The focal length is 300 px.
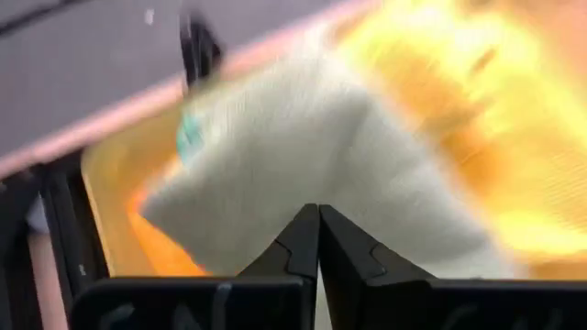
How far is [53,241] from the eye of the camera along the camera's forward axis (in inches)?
8.09

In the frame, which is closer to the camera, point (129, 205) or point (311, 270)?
point (311, 270)

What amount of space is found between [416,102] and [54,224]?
0.267 m

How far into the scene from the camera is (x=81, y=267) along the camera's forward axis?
0.649 feet

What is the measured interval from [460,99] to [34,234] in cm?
31.7

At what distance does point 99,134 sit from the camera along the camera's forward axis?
22.3cm

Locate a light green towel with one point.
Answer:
(303,137)

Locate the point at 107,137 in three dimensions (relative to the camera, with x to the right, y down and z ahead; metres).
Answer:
(-0.138, -0.022, 0.216)

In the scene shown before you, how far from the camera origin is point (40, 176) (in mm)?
221

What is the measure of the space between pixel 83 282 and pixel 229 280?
8.52 inches

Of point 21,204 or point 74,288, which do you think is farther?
point 21,204

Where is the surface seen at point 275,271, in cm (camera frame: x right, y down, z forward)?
(-0.4, 2.1, 6.0)

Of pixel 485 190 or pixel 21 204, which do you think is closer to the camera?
pixel 485 190

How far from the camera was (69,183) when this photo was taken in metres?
0.215

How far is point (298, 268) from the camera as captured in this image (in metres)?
0.061

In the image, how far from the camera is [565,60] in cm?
19.5

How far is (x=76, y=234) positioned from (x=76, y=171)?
47 mm

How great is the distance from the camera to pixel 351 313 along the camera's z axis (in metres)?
0.066
